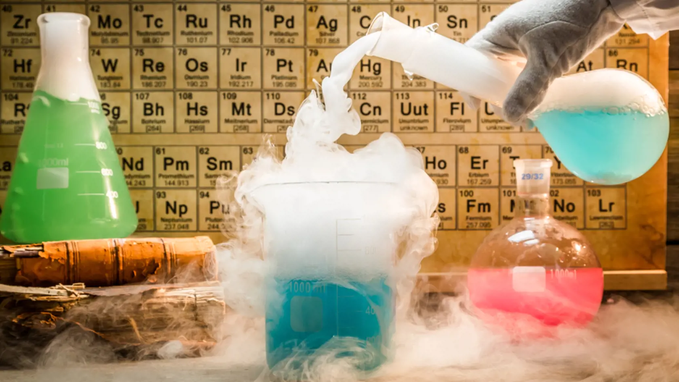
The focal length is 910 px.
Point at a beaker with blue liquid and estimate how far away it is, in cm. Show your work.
Position in the image: (330, 271)
Opposite edges: (326, 359), (333, 183)
Apparent span = sqrt((333 - 326)**2 + (359 - 183)**2) = 176 px
Actual span ~ 14.2 cm
Depth = focal length * actual span / apparent span = 910 * 14.2 / 176 = 73.4 cm
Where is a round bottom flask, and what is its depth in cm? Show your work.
Position in the image: (534, 264)
Opposite edges: (530, 159), (537, 333)
Apparent span = sqrt((537 - 530)**2 + (333 - 159)**2) = 174 px
Actual span ~ 17.1 cm
Depth = focal length * actual span / apparent span = 910 * 17.1 / 174 = 89.4 cm
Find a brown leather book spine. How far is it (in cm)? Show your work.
Position in the image: (119, 262)
Opposite edges: (17, 266), (213, 258)
Apparent span = sqrt((213 - 17)**2 + (266 - 258)**2) = 196 px
Actual span ~ 18.3 cm
Depth = focal length * actual span / apparent span = 910 * 18.3 / 196 = 85.0 cm
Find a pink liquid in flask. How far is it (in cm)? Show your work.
Position in the image: (536, 295)
Opposite edges: (470, 294), (602, 295)
Apparent span = sqrt((602 - 470)**2 + (295 - 294)**2) = 132 px
Actual span ~ 12.8 cm
Depth = focal length * actual span / apparent span = 910 * 12.8 / 132 = 88.2 cm
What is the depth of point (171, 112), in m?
1.064
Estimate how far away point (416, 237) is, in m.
0.824
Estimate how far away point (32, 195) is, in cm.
91.8
